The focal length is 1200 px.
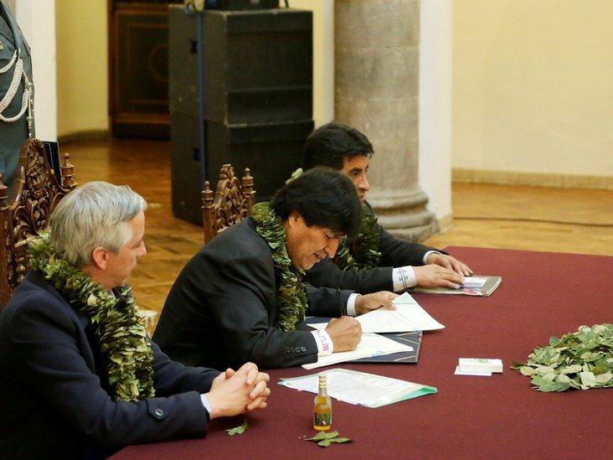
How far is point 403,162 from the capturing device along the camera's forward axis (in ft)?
24.6

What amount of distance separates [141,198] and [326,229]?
2.25 ft

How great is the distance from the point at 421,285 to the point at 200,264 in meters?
0.92

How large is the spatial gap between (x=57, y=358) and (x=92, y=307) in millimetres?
167

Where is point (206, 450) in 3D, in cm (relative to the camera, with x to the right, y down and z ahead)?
(-20, 44, 239)

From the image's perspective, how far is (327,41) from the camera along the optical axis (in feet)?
24.6

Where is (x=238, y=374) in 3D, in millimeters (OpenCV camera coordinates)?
(-148, 314, 2606)

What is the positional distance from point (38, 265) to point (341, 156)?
1748 millimetres

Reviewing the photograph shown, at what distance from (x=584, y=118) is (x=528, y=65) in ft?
2.02

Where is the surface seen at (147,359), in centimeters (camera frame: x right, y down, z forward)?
(-36, 29, 271)

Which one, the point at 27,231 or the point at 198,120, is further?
the point at 198,120

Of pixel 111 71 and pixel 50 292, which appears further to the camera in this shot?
pixel 111 71

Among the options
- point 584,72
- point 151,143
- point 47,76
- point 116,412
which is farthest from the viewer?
point 151,143

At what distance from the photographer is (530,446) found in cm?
245

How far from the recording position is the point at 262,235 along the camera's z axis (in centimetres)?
328

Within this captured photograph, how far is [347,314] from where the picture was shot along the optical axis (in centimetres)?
363

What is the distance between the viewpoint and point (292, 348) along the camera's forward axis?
298 cm

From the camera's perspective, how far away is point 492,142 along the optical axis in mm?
10004

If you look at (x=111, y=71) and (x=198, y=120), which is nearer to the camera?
(x=198, y=120)

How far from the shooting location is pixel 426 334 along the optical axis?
130 inches

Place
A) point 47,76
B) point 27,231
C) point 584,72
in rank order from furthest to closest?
point 584,72, point 47,76, point 27,231

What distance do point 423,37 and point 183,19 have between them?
5.46 ft

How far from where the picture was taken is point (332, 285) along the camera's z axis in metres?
3.94
